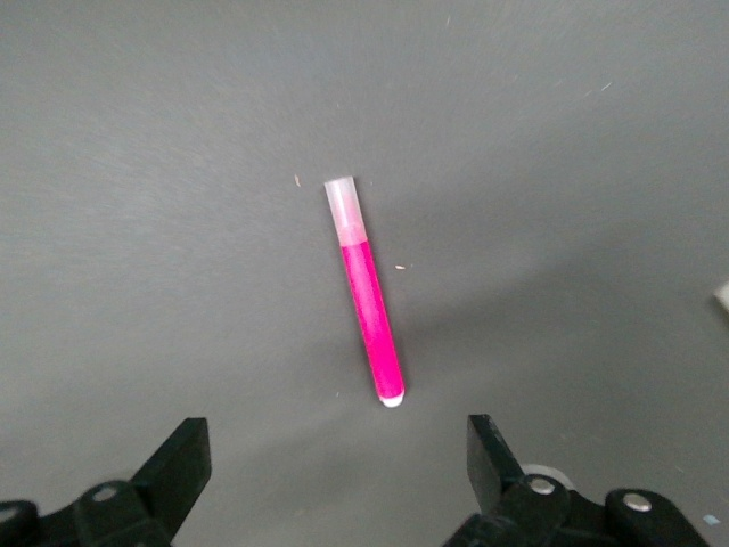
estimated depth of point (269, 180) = 0.248 m
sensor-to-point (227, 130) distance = 0.242 m
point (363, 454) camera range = 0.282 m
